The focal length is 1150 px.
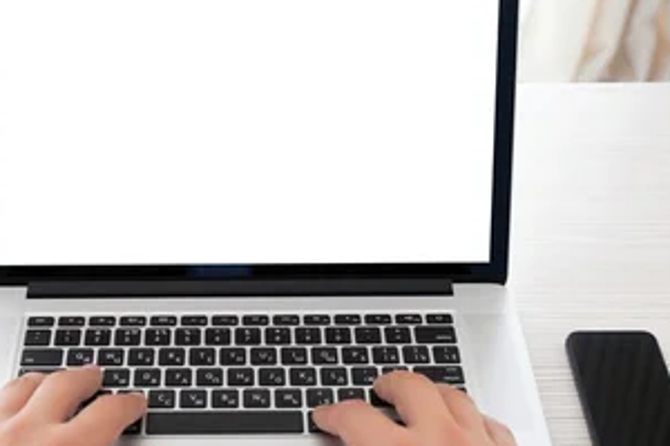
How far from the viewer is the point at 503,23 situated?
84cm

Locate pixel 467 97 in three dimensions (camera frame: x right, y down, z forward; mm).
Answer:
(97, -92, 855)

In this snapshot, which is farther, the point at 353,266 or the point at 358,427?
the point at 353,266

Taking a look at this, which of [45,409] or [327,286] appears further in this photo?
[327,286]

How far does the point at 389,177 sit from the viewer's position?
0.86 metres

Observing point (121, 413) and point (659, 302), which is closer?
point (121, 413)

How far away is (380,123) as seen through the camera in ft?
2.80

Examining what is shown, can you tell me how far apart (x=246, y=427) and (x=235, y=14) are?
298mm

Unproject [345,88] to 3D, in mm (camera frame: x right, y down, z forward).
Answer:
(7, -99, 849)

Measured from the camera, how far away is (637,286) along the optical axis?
3.08 ft

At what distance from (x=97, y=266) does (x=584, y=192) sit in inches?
17.5

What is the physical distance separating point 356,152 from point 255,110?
0.27 ft

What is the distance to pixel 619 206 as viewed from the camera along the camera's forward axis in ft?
3.37

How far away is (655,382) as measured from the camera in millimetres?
844

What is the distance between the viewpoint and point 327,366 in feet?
2.66

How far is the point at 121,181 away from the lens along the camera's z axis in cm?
85

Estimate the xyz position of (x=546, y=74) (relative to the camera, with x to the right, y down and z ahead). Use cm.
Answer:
(39, -28, 218)

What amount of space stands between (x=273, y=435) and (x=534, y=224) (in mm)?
351

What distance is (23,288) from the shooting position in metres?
0.86

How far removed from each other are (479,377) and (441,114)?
20 centimetres

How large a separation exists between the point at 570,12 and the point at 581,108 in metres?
0.98
